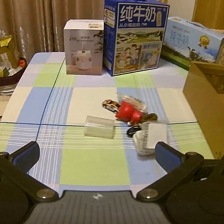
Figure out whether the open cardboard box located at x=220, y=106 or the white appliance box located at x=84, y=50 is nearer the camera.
The open cardboard box
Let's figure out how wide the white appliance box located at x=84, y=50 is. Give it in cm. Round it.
13 centimeters
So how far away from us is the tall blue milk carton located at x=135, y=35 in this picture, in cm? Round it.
58 centimeters
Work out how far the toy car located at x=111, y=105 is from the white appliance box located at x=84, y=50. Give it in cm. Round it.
22 centimeters
